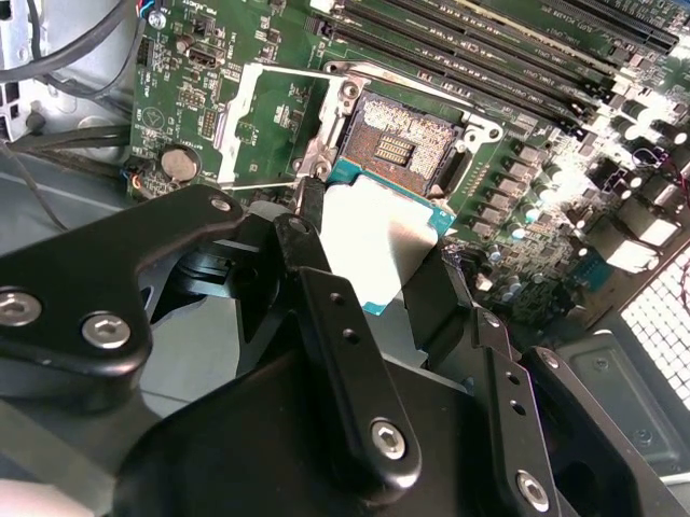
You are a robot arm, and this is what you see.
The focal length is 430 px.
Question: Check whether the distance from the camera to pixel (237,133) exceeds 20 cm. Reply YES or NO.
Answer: YES

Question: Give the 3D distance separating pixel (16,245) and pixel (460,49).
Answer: about 24.3 cm

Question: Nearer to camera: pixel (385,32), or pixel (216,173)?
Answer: pixel (385,32)

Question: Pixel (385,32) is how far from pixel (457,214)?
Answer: about 11.4 cm

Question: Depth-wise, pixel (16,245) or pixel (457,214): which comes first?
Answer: pixel (16,245)

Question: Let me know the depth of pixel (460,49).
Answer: about 20.6 cm

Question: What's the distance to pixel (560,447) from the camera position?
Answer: about 9.6 cm

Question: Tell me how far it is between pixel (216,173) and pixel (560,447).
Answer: about 22.1 cm

